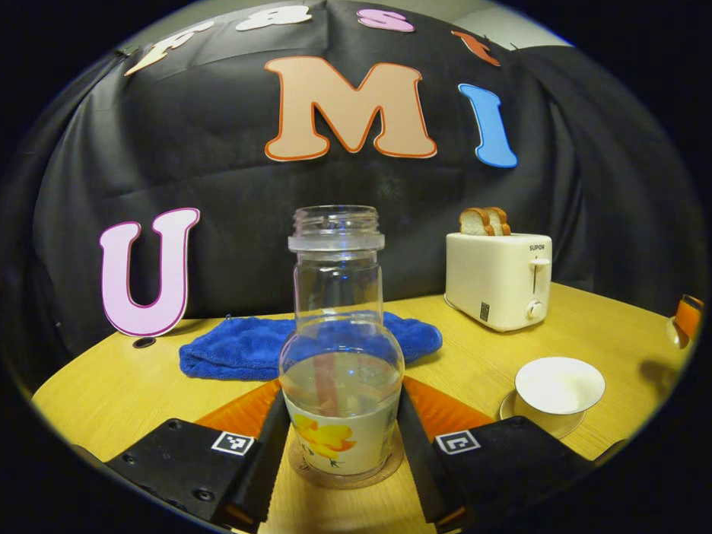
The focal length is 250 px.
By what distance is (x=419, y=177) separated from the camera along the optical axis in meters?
0.52

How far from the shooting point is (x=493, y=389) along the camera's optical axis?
0.700 ft

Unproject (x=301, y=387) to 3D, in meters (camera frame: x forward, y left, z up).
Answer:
(0.090, 0.023, -0.058)

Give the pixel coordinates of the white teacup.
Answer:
[558,383]

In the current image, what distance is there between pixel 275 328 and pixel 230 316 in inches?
10.48

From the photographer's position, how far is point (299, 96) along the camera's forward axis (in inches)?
15.21

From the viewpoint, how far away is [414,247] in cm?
55.8

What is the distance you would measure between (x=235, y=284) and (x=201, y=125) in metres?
0.43

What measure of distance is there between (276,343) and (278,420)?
0.21 m

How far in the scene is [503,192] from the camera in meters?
0.58

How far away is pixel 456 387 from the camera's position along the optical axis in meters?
0.23

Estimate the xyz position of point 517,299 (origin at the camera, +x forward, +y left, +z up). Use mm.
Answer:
(335, -266, -59)

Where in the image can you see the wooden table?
[109, 389]

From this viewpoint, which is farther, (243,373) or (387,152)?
(387,152)

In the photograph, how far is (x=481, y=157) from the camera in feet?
1.78

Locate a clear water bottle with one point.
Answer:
(339, 351)

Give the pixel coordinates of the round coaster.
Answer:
[344,482]

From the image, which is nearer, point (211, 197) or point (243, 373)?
point (243, 373)

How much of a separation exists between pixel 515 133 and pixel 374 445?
2.952 ft

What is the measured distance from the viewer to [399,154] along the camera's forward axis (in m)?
0.49

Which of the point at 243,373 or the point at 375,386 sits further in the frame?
the point at 243,373

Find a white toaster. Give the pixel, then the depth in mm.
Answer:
(499, 281), 360 mm

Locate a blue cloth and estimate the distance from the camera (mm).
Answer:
[239,348], 258 mm
